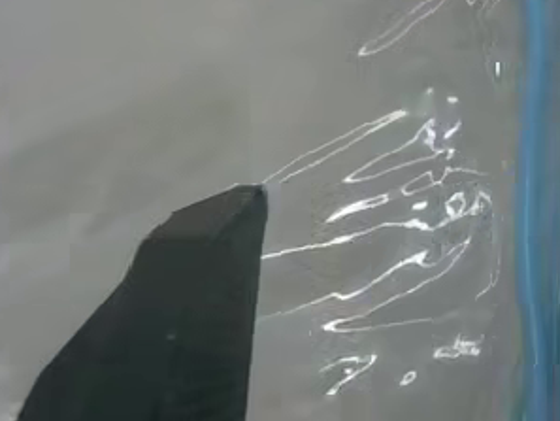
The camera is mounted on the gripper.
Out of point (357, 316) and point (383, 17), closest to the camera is point (357, 316).
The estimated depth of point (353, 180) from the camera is 15.0 centimeters.
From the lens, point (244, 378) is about 8.7 centimeters away.
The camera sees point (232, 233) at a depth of 8.5 centimeters.
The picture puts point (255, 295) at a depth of 9.3 centimeters.
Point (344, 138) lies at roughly 15.7 centimeters from the camera.
